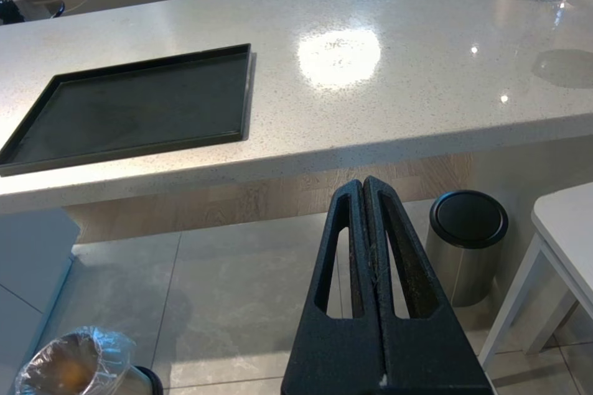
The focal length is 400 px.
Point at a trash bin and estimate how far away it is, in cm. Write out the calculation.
Pixel: (469, 223)
Opposite edges: (426, 238), (498, 257)
Apparent span = sqrt((498 - 426)^2 + (257 - 238)^2) = 74 px
Physical span: about 19.2 cm
Distance = focal length * physical span / apparent span = 400 * 19.2 / 74 = 103.8 cm
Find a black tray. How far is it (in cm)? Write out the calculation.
Pixel: (162, 104)
Opposite edges: (16, 128), (247, 91)
Apparent span = sqrt((247 - 16)^2 + (128 - 91)^2) = 234 px
Physical span: about 36.1 cm
Distance = focal length * physical span / apparent span = 400 * 36.1 / 234 = 61.7 cm
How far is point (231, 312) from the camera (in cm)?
129.3
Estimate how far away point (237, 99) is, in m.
0.595
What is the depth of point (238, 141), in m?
0.538
